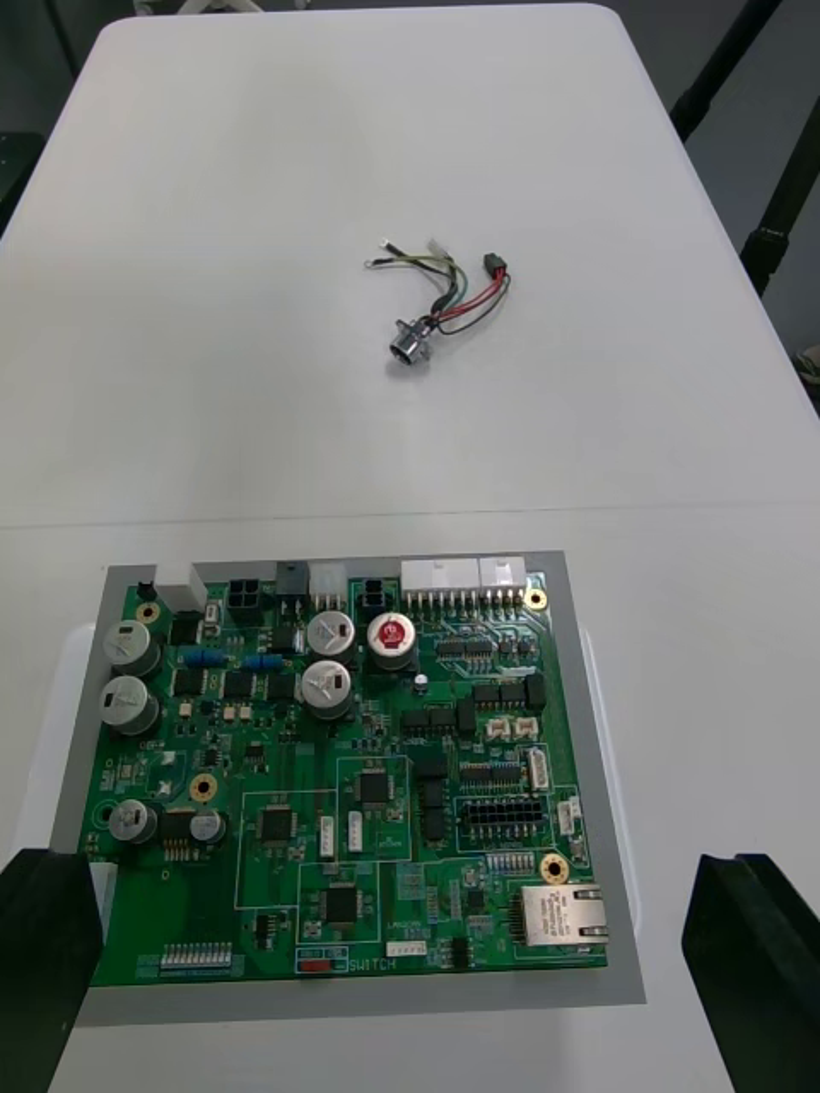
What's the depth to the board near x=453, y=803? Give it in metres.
That's 0.236 m.
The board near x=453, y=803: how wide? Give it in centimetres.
Probably around 17.5 cm.
